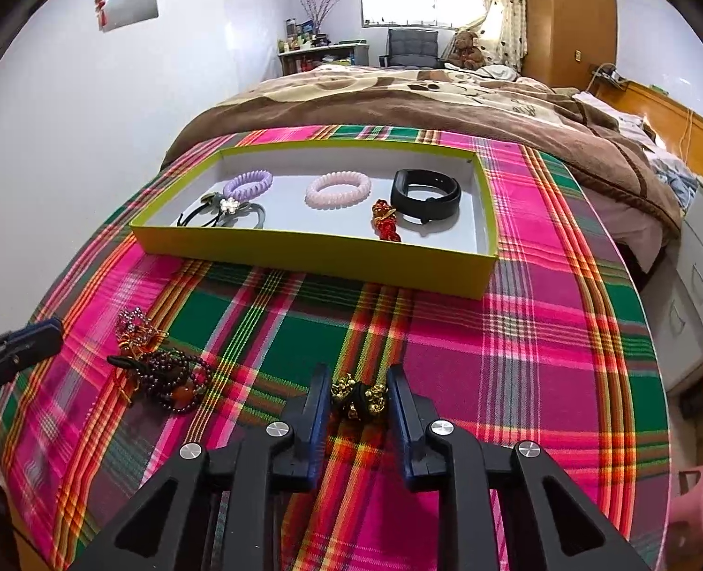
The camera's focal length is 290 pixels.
> More than 11 centimetres between the camera and the surface at (x=420, y=447)? True or false?
false
> More than 40 centimetres between the camera and the brown blanket at (x=405, y=104)? True or false?
true
> More than 10 centimetres between the camera and the surface at (x=546, y=218)? True or false?
true
> More than 500 centimetres between the camera and the surface at (x=313, y=57)? True or false?
false
> More than 12 centimetres between the camera and the surface at (x=523, y=221)? True or false?
true
> More than 20 centimetres between the camera and the surface at (x=490, y=459)? True or false?
false
> I want to know how far the surface at (x=320, y=398) is from the camera. No need to be exact. Say it as you would aloud.
ten centimetres
> depth from camera for the surface at (x=252, y=152)
No need to be exact. Say it as you would aloud.
twenty-eight centimetres
